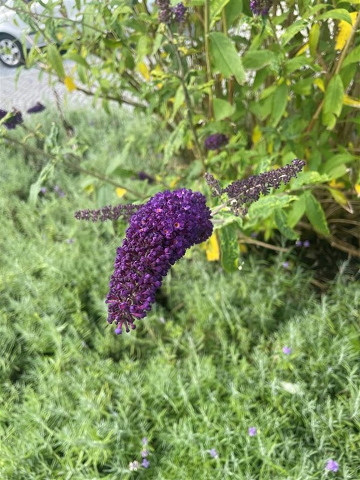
- Could you tell me whether the green leaf seen at (332, 102) would fit into a gap 5 cm wide? Reply YES or NO.
- YES.
- How much does the green leaf seen at (332, 102) measure along its longest side? A rough figure will do.
- 9 cm.
- Could you estimate how far the yellowing leaf seen at (344, 32) is from the camera? A rough figure will do.
- 86 cm.
- how far away is the green leaf seen at (332, 102) from the camera in this shot
A rough figure will do.
- 87 cm.
